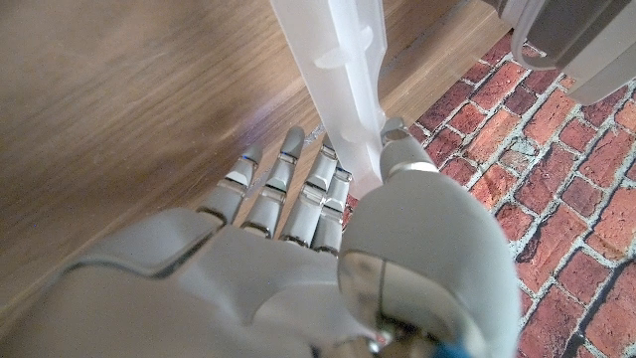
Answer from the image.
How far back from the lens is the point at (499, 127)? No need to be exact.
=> 0.56 metres
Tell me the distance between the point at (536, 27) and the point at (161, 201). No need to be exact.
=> 0.37 metres
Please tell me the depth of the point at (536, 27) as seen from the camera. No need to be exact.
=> 0.21 metres
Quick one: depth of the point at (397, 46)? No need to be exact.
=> 0.29 metres
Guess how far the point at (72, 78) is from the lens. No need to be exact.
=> 0.11 metres
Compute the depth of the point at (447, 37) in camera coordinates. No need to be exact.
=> 0.39 metres
